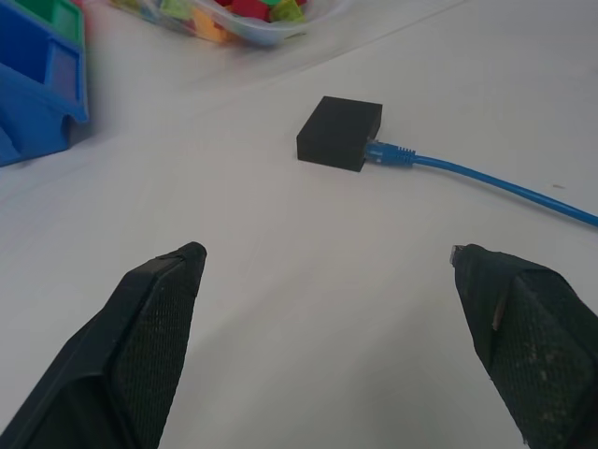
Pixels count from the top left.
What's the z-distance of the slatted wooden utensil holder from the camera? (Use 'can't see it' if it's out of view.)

can't see it

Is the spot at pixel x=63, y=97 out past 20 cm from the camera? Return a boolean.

true

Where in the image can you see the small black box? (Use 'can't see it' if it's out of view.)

x=341, y=131

